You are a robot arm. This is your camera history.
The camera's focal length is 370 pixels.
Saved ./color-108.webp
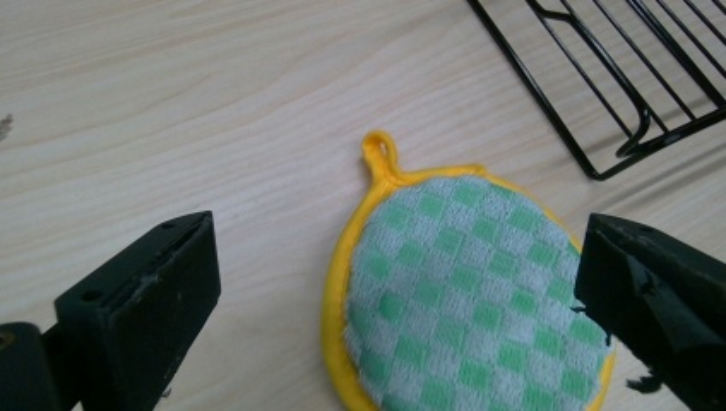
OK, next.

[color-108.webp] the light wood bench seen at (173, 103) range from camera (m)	0.192
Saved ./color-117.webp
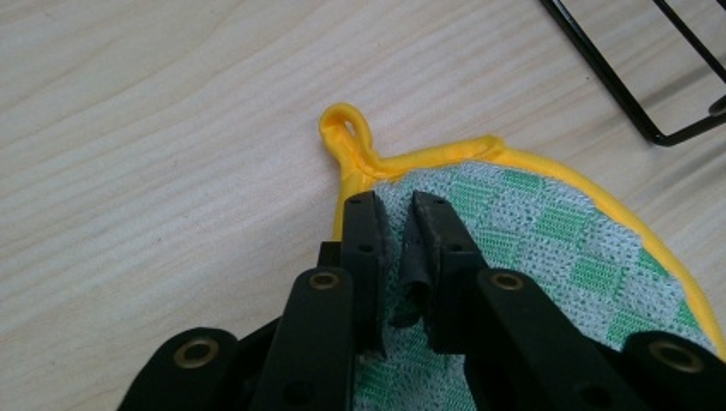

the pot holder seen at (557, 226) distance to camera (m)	0.097
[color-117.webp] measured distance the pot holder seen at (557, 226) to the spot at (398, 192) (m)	0.043
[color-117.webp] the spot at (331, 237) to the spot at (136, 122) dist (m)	0.084
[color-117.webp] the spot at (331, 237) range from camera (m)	0.128
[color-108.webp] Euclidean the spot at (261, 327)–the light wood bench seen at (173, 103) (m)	0.123
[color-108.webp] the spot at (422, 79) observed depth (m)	0.210
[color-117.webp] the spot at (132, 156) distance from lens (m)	0.132
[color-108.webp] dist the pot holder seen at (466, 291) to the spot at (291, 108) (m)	0.127
